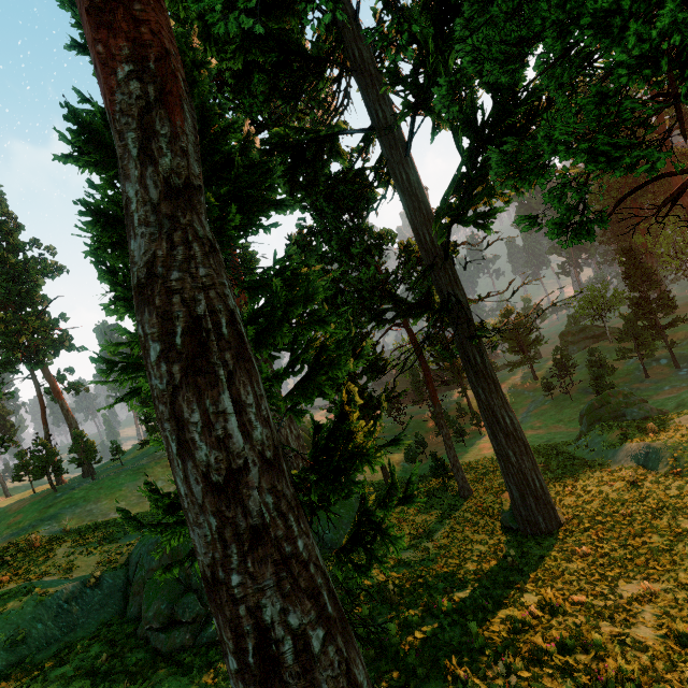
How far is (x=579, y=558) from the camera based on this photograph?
560 inches

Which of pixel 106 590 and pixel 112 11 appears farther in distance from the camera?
pixel 106 590

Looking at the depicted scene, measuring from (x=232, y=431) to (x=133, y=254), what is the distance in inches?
58.8

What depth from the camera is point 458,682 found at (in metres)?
7.76

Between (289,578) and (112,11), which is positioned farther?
(112,11)

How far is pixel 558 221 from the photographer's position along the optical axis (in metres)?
8.66

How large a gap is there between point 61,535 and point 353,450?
84.4 ft

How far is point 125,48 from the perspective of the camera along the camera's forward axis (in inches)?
101

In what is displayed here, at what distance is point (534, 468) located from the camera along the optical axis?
17.2 m

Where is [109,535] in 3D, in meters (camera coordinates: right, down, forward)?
(-13.89, 11.35, 20.34)

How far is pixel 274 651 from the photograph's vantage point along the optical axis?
2.22m

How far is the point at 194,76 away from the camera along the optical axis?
6371mm

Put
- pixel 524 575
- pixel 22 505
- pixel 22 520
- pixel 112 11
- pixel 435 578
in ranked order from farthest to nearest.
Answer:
pixel 22 505, pixel 22 520, pixel 435 578, pixel 524 575, pixel 112 11

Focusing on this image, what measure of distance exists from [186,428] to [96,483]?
47287 mm

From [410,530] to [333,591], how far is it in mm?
22743

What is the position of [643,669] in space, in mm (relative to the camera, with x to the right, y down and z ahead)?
(6490, 7049, 7457)

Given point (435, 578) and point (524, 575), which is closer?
point (524, 575)

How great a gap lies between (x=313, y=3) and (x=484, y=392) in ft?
52.9

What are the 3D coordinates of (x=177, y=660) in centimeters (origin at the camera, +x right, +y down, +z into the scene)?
(-502, 958, 1041)

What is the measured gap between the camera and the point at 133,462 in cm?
4525

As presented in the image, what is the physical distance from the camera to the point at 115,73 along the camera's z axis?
2.57 metres

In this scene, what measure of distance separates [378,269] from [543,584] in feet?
65.6

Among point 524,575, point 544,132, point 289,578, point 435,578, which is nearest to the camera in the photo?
point 289,578
